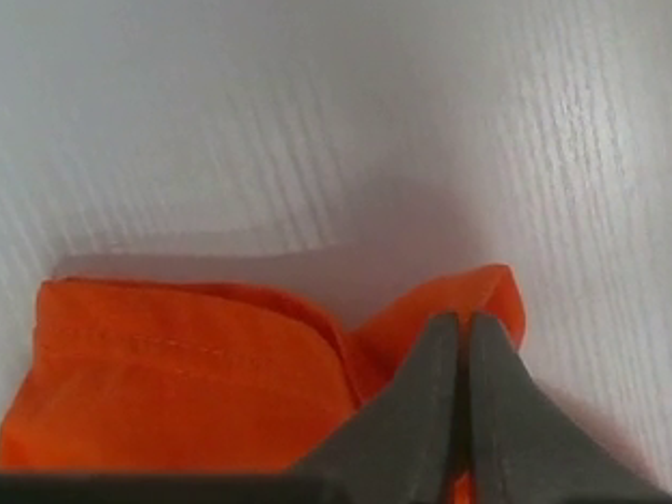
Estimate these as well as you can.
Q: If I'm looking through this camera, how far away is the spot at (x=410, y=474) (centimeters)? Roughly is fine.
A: approx. 8 centimeters
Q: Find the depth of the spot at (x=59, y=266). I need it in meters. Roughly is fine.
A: approx. 0.22 meters
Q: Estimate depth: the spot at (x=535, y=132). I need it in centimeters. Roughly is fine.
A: approx. 20 centimeters
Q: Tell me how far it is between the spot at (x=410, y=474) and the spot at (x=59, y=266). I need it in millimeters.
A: approx. 163 millimeters
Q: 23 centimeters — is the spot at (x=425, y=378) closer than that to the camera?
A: yes
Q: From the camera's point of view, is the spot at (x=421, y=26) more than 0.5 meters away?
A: no
